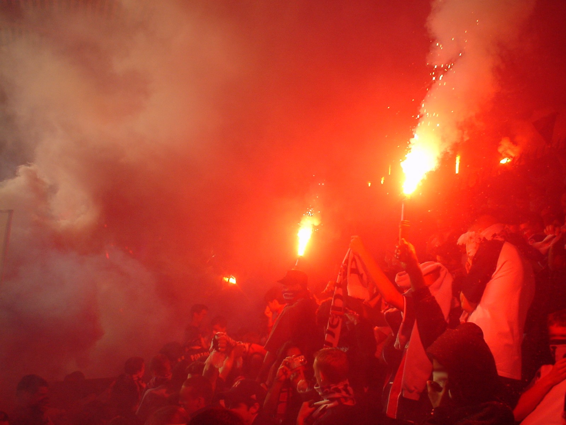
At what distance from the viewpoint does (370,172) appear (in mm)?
8570

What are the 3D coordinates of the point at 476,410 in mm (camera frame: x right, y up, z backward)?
(883, -900, -1753)

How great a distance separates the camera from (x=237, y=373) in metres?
4.33

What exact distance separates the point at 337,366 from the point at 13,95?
352 inches

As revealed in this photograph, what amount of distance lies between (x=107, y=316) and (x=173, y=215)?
284 centimetres

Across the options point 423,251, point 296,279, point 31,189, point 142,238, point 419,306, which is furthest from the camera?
point 142,238

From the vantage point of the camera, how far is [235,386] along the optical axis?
351cm

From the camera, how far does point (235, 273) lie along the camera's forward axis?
10.1 metres

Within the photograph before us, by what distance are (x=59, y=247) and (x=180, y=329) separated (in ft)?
10.8

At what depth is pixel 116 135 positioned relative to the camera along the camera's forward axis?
28.5ft

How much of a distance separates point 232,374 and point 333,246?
4625mm

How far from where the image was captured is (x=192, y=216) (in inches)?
395

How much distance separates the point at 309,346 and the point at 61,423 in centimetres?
349

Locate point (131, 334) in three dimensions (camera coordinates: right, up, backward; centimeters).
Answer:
(-337, -271, -856)

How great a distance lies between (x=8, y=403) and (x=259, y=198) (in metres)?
6.38

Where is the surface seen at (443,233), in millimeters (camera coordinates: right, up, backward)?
(2029, -271, -4875)

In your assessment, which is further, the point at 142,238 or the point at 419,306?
the point at 142,238

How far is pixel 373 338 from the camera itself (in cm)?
323

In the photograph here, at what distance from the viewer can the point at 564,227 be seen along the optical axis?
2916 mm

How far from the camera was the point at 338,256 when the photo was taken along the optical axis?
8.09 meters

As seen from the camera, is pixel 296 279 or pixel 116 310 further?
pixel 116 310

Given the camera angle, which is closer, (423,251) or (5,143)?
(423,251)

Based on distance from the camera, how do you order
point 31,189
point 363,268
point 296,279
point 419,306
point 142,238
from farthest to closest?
point 142,238, point 31,189, point 296,279, point 363,268, point 419,306
